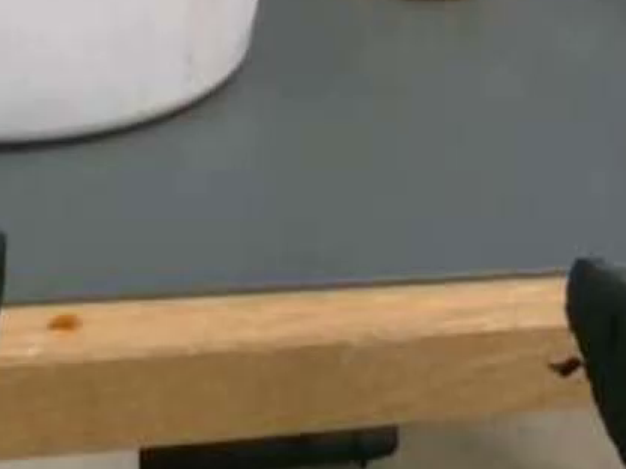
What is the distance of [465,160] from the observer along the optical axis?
0.272 meters

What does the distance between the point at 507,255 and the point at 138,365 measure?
11.6 centimetres

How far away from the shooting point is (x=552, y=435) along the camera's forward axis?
144.7 centimetres

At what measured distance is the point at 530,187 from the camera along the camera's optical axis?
26.4 cm

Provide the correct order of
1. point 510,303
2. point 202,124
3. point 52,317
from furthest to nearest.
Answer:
point 202,124 → point 510,303 → point 52,317

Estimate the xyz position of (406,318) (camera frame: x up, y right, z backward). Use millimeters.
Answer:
(-18, 25, -206)

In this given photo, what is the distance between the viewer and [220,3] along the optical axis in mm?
262

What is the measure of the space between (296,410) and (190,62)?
0.355ft

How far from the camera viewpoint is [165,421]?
0.190m

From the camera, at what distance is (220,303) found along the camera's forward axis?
0.651 ft

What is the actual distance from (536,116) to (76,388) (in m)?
0.206

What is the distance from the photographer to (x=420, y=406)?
211 mm

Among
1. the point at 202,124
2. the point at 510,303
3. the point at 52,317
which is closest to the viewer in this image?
the point at 52,317

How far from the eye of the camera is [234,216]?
0.745 feet

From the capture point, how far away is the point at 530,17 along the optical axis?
408 millimetres

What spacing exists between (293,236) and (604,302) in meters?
0.115

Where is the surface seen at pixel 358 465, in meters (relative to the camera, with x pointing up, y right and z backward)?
(-0.311, 0.078, -1.318)

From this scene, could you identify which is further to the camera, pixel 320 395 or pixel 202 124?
pixel 202 124

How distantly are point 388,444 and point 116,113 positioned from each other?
1146 millimetres

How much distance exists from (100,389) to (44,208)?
2.24 inches

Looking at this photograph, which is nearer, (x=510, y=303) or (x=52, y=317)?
(x=52, y=317)

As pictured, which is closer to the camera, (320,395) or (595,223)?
(320,395)

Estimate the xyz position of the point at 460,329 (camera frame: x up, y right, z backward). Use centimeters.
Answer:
(-2.0, 4.0, -20.7)
